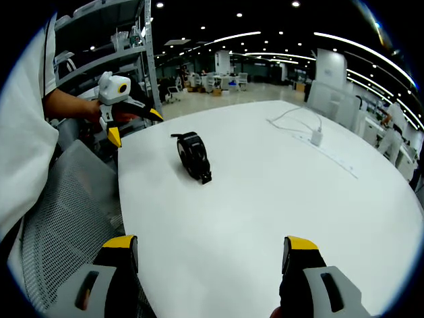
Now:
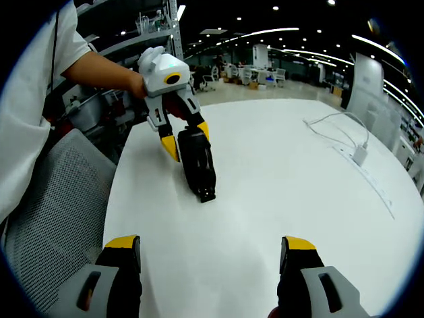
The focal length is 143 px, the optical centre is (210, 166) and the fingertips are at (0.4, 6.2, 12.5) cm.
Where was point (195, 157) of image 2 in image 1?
[197, 150]
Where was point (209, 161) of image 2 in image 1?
[205, 154]
